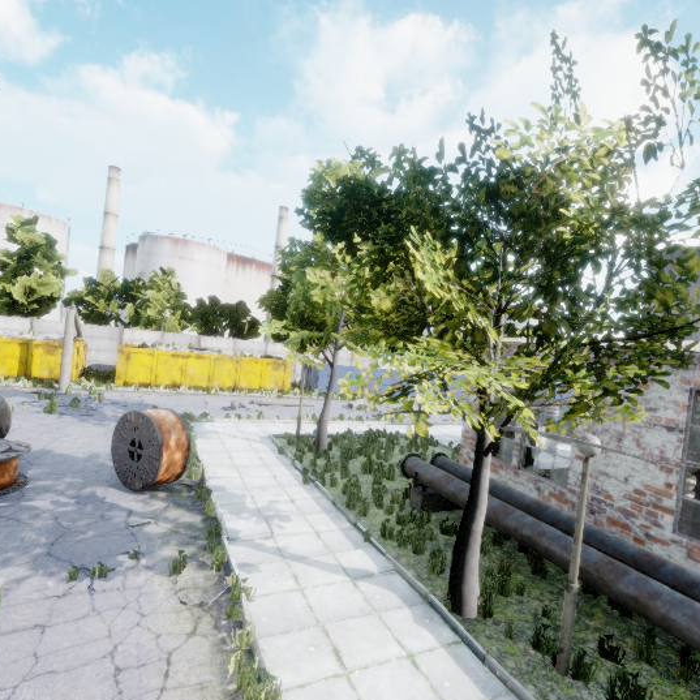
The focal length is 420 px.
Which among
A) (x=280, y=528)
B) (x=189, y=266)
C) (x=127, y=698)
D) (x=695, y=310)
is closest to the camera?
(x=127, y=698)

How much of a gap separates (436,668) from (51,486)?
10178 millimetres

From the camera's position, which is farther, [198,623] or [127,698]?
[198,623]

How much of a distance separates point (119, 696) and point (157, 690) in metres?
0.40

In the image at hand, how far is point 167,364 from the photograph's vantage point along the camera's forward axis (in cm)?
2897

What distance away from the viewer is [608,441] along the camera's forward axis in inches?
396

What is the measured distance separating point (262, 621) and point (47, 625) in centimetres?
297

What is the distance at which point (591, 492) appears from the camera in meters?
10.3

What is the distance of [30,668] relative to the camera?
5.28 metres

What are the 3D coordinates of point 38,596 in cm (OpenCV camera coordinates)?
(-478, 380, 658)

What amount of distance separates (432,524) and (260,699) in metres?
6.63

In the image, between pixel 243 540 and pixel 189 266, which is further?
pixel 189 266

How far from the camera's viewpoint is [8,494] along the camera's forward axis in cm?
1017

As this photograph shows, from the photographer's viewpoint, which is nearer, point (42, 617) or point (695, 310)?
point (42, 617)

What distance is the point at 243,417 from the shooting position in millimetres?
21037

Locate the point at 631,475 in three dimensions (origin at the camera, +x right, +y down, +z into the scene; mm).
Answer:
(6602, 2942, 9469)

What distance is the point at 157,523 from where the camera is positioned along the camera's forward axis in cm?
938

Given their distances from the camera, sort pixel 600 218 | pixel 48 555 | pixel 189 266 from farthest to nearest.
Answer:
pixel 189 266, pixel 48 555, pixel 600 218

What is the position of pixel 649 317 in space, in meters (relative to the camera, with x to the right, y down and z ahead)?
(3.03, -0.32, 4.10)

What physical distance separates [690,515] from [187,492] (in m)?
15.5

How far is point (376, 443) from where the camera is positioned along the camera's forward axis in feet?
61.3

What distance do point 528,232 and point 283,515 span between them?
8.68 m

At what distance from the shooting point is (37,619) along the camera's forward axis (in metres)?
6.07
